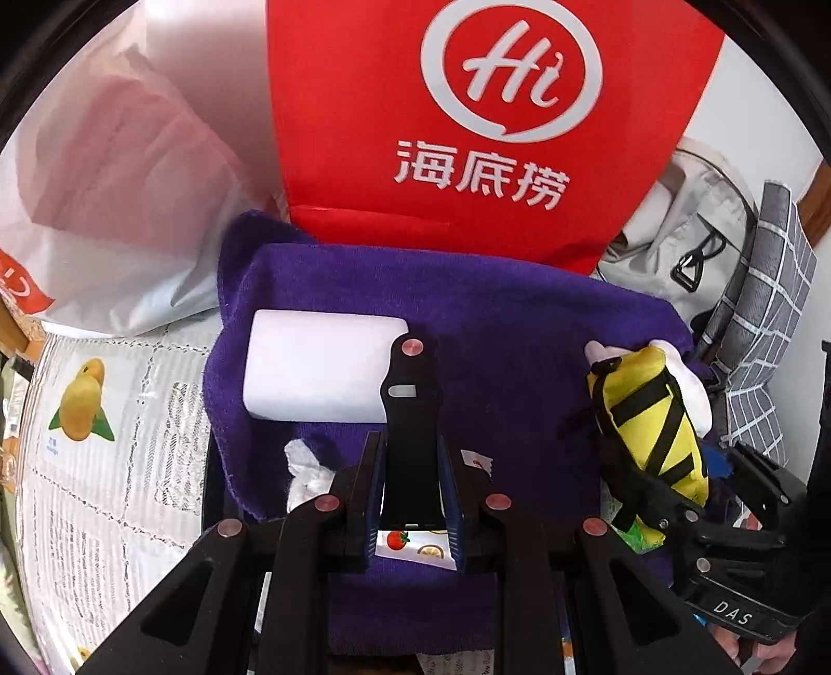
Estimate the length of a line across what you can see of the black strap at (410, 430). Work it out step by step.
Real span ~ 2.0 cm
Endpoints: (386, 430), (438, 430)
Span in pixels = 438 - 386 = 52 px
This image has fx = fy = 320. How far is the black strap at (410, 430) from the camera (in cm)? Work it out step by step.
Depth = focal length * real span / span in pixels = 320 * 2.0 / 52 = 12.3 cm
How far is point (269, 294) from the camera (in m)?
0.168
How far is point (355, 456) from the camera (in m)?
0.158
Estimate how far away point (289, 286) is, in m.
0.174
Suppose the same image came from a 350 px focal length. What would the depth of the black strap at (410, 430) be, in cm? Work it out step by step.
Depth = focal length * real span / span in pixels = 350 * 2.0 / 52 = 13.5 cm
